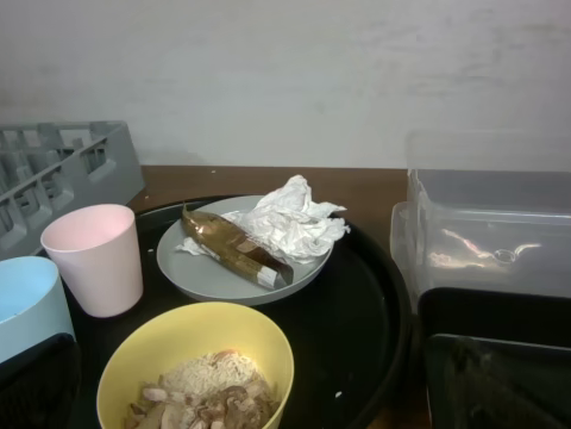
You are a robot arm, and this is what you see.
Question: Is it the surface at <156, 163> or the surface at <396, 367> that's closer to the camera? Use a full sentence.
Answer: Comparing how far the surface at <156, 163> and the surface at <396, 367> are from the camera, the nearer is the surface at <396, 367>.

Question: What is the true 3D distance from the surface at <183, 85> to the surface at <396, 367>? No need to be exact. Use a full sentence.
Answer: In the real scene, the surface at <183, 85> and the surface at <396, 367> are separated by 20 in, point to point.

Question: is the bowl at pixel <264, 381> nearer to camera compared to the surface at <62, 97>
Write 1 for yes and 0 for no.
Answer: 1

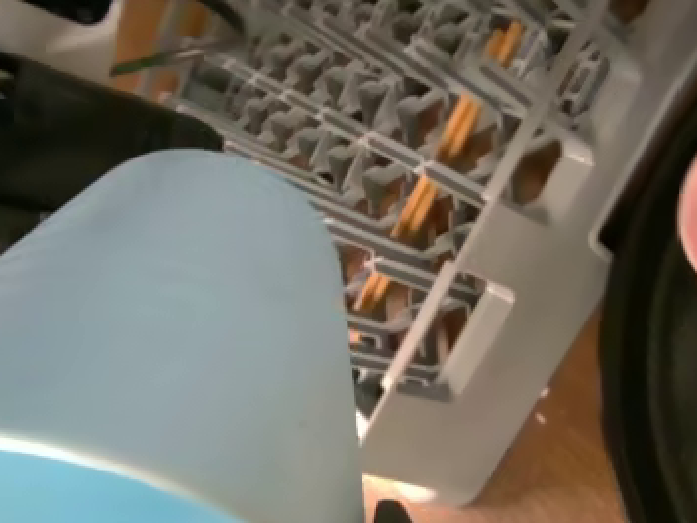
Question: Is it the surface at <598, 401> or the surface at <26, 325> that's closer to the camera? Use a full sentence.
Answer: Comparing how far the surface at <598, 401> and the surface at <26, 325> are from the camera, the nearer is the surface at <26, 325>.

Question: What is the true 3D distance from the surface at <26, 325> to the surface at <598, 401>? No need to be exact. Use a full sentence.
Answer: In the real scene, the surface at <26, 325> and the surface at <598, 401> are separated by 12 in, point to point.

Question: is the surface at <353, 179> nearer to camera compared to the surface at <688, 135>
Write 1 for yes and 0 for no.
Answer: 0

